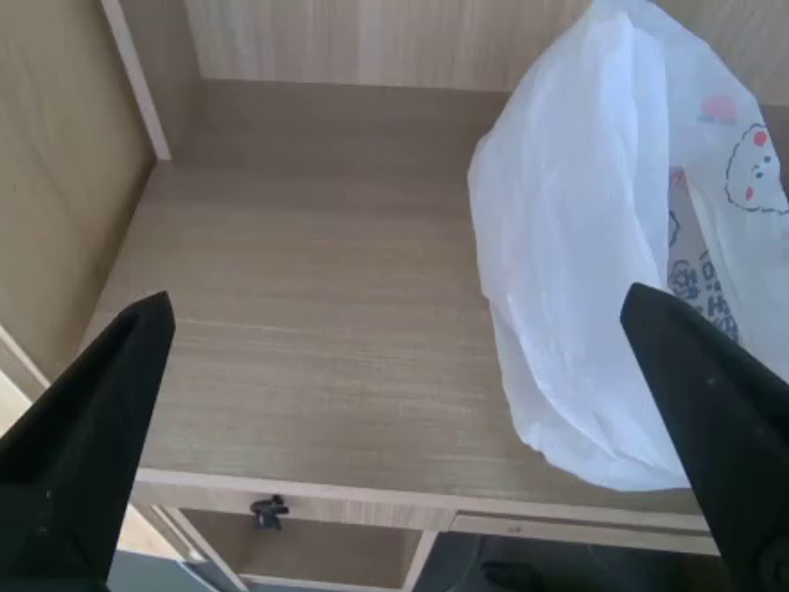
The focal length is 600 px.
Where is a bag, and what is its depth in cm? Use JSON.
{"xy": [624, 189], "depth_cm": 33.9}
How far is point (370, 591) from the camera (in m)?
0.96
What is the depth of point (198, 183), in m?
0.59
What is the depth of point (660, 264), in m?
0.34
